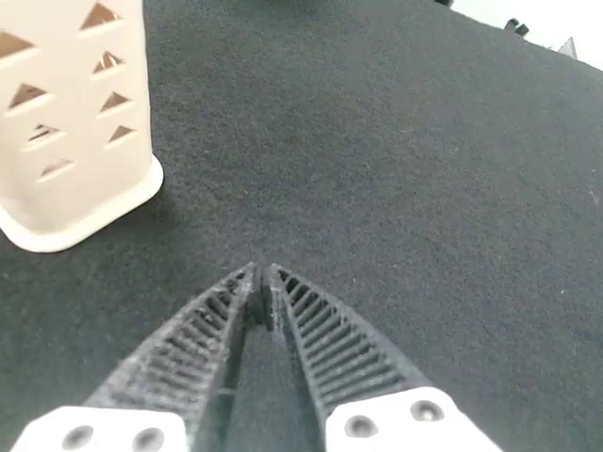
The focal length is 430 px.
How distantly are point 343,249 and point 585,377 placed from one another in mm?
131

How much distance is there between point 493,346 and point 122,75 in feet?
0.650

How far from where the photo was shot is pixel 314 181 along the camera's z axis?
0.238m

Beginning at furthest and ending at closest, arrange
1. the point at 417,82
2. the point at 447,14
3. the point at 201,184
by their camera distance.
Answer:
the point at 447,14, the point at 417,82, the point at 201,184

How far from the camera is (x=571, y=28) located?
125.8cm

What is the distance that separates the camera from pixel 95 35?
13.6 centimetres

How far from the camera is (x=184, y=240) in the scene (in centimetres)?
20.1

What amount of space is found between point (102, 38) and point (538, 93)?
324 mm

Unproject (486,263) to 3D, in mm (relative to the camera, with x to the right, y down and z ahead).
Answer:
(103, 23, 231)

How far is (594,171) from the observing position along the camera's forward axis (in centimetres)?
29.6

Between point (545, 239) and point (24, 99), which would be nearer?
point (24, 99)

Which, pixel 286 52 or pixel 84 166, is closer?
pixel 84 166

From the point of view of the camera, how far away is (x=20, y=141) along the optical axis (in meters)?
0.140

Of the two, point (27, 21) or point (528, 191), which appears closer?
point (27, 21)

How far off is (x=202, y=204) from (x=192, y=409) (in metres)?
0.142

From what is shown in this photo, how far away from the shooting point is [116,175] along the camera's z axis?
7.36 inches

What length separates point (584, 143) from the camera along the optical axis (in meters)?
0.314

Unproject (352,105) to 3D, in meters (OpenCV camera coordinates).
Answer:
(0.037, -0.075, 0.281)

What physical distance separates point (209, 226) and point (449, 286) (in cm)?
12.4

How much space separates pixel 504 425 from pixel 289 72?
9.15 inches

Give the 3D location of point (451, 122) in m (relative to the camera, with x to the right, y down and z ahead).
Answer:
(0.106, -0.066, 0.293)

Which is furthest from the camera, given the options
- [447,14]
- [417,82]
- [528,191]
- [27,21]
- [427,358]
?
[447,14]

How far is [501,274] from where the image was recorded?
0.229 m
